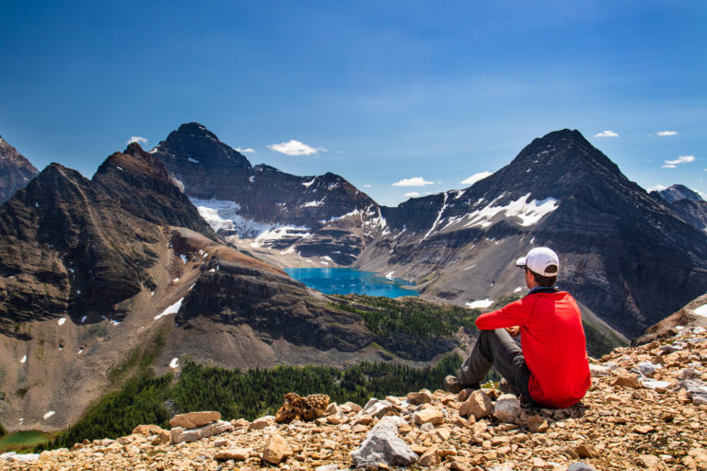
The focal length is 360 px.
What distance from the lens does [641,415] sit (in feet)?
21.3

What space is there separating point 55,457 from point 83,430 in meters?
92.3

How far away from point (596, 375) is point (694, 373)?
81.9 inches

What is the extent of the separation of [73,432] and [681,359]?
341ft

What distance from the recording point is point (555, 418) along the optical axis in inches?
269

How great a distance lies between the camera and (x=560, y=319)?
711 cm

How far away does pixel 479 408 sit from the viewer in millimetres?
7375

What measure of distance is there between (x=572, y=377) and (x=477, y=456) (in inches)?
108

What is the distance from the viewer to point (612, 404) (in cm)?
724

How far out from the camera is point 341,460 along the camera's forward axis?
20.4 feet

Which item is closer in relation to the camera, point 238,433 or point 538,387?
point 538,387

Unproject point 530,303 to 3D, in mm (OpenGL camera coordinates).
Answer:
(3606, -1377, -7418)

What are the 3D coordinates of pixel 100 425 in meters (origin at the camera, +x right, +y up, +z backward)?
(-54.03, -40.64, -77.94)

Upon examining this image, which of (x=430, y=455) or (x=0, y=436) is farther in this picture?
(x=0, y=436)

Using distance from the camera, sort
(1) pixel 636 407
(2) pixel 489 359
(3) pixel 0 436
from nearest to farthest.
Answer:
(1) pixel 636 407
(2) pixel 489 359
(3) pixel 0 436

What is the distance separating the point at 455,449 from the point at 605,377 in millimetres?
5986

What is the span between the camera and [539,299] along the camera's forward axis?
736 cm

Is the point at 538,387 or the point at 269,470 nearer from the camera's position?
the point at 269,470

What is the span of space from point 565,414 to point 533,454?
72.6 inches

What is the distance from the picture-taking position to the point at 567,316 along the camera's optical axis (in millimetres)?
7133

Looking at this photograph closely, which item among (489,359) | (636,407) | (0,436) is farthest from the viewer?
(0,436)

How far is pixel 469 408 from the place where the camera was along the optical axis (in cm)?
755

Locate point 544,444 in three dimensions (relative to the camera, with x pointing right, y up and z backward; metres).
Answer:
(3.09, -3.39, -5.89)
